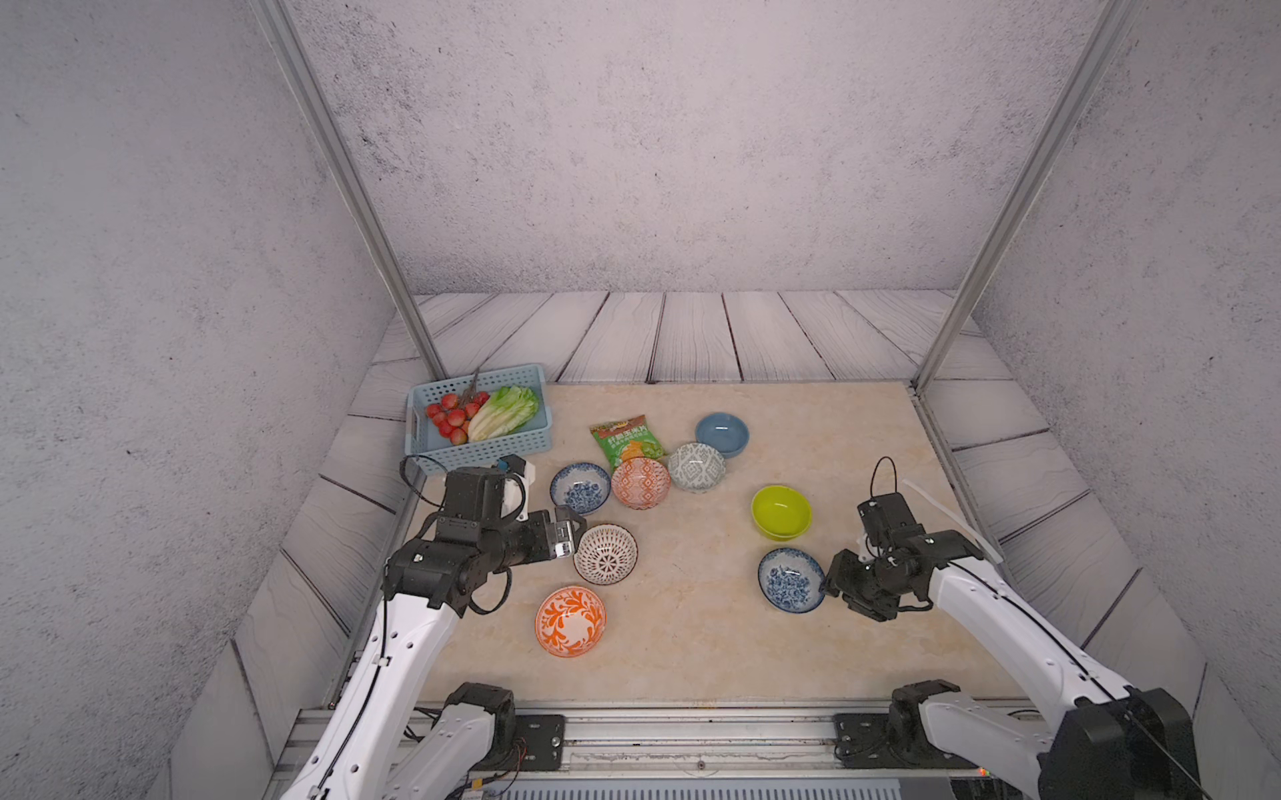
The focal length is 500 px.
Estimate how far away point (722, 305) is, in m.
1.107
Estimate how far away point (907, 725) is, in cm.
65.6
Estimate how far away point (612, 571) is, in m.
0.911
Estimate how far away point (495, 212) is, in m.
0.949
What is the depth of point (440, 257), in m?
1.018
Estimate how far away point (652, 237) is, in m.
0.990
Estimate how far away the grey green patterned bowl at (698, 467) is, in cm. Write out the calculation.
Endpoints: (671, 454), (724, 480)
Physical size ≈ 12.1 cm
Size in pixels = √((724 − 671)² + (480 − 454)²) = 59 px
Depth = focal length × physical size / size in pixels = 500 × 12.1 / 59 = 102.5 cm
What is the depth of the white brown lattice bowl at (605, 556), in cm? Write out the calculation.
Endpoints: (605, 525), (605, 587)
Physical size ≈ 10.9 cm
Size in pixels = 587 − 525 = 62 px
Depth = focal length × physical size / size in pixels = 500 × 10.9 / 62 = 87.9 cm
